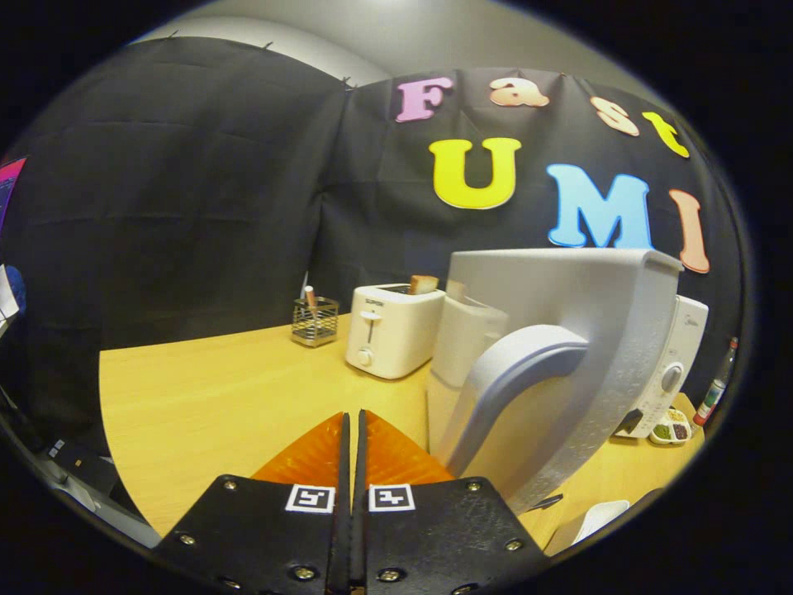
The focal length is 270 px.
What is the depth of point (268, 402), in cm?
35.0
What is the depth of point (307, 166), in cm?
93.5
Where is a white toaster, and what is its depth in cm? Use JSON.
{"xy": [394, 323], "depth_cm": 39.5}
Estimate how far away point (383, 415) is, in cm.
33.5
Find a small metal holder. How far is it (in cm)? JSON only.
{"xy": [313, 319], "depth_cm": 58.0}
